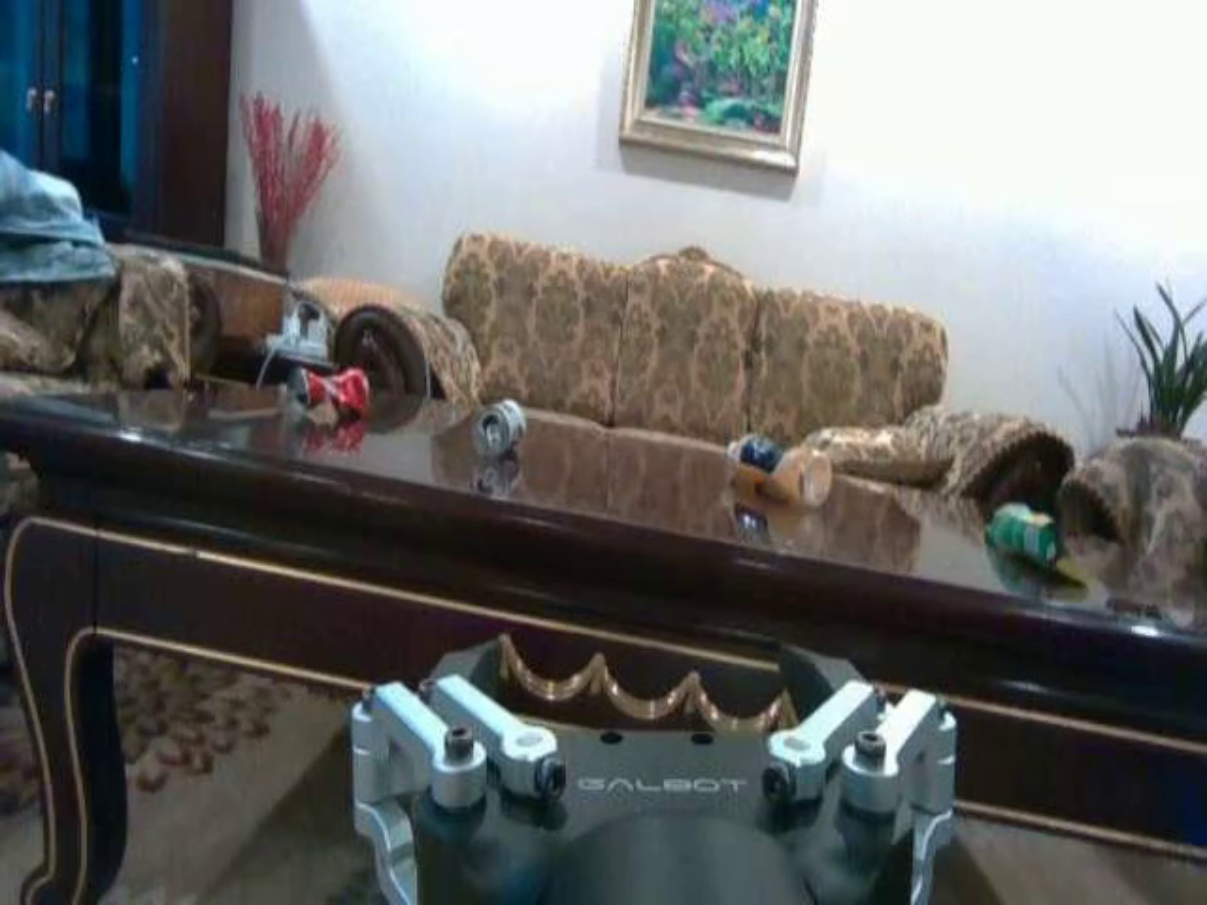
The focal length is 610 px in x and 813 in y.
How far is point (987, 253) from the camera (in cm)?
256.9
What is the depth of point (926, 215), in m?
2.574
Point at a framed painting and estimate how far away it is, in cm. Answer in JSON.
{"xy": [719, 66], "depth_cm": 258.0}
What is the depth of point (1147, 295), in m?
2.542
